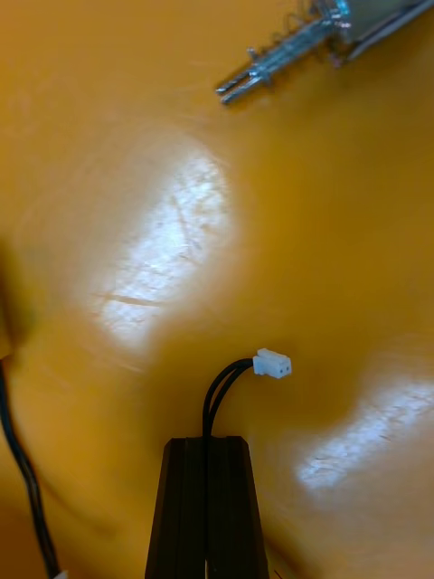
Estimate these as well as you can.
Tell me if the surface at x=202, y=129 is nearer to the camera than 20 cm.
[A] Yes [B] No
A

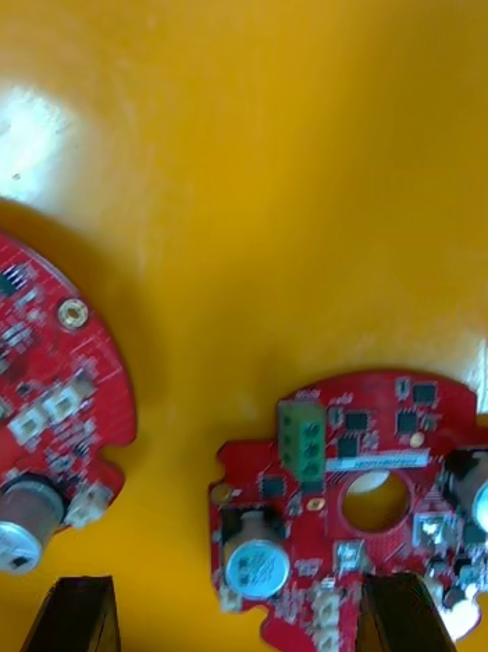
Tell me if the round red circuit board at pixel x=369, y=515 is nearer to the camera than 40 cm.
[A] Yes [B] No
A

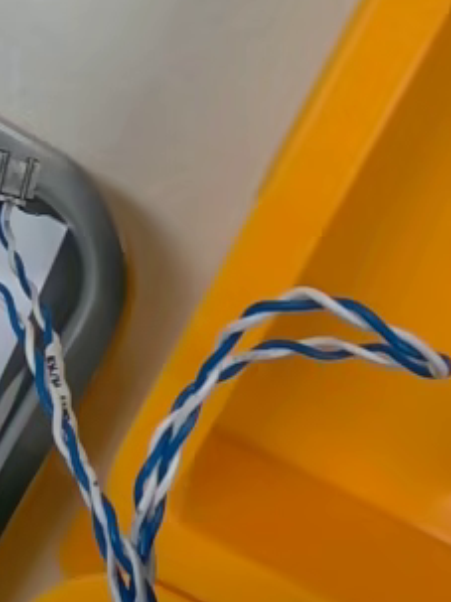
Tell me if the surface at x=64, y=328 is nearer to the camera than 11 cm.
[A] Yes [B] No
B

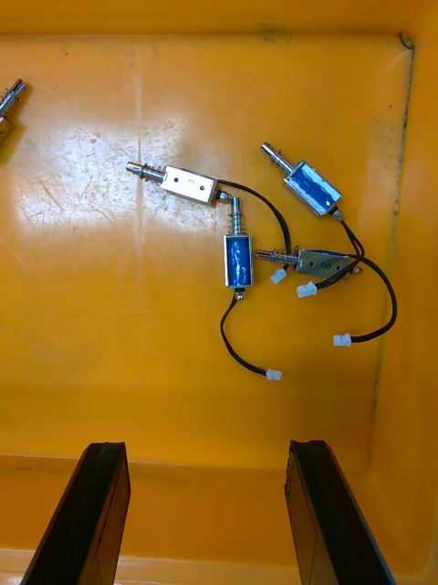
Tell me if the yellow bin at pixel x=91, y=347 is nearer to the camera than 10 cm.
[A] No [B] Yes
A

